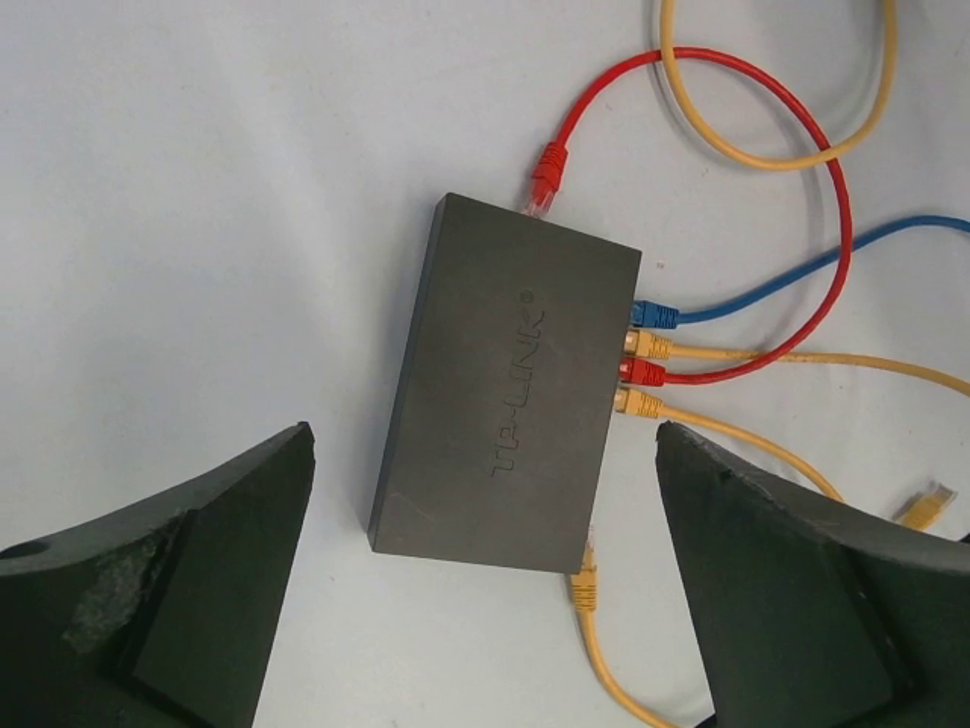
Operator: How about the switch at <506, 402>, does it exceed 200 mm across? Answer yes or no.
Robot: no
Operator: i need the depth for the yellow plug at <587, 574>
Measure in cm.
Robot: About 29 cm from the camera.
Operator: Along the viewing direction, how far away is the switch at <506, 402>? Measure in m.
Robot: The depth is 0.26 m.
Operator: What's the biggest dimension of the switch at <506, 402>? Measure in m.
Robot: Roughly 0.15 m.
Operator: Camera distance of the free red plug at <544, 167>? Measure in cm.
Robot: The camera is 28 cm from the free red plug at <544, 167>.
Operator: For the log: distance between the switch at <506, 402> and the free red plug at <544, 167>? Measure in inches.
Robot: Roughly 4 in.
